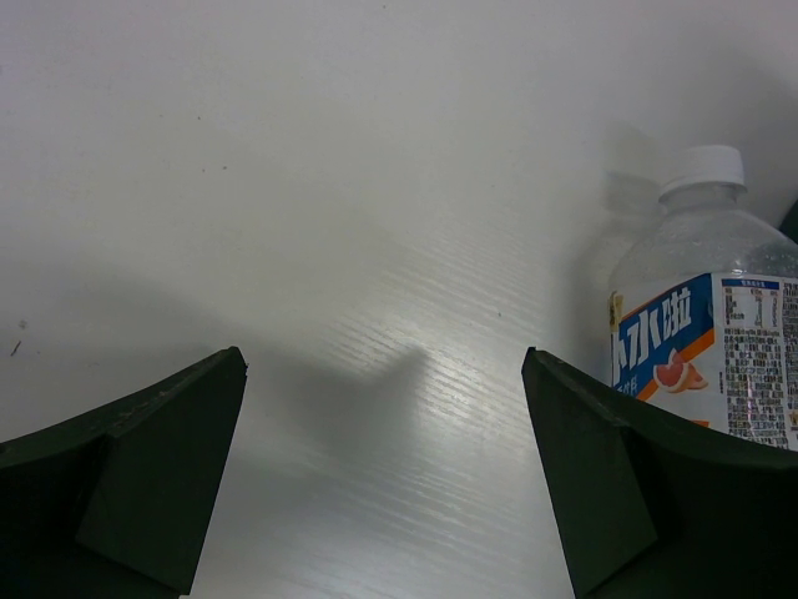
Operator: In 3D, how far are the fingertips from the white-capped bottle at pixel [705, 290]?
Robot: 4.5 inches.
